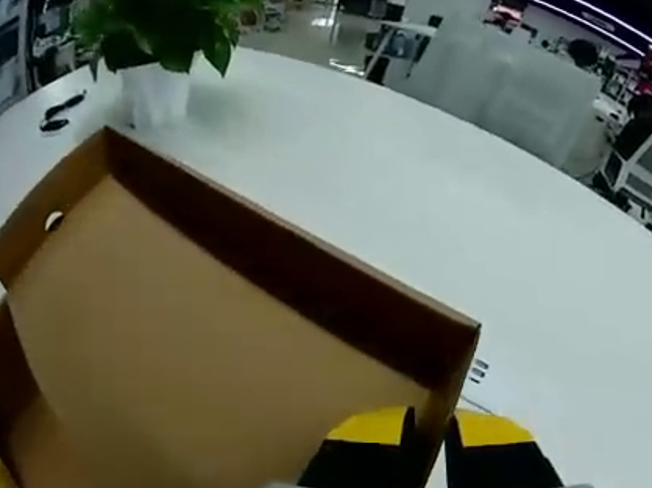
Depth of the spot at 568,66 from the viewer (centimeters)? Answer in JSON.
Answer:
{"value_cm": 55.6}
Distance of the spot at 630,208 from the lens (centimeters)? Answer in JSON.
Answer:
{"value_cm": 181.6}
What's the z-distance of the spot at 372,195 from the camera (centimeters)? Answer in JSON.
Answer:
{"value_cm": 43.0}
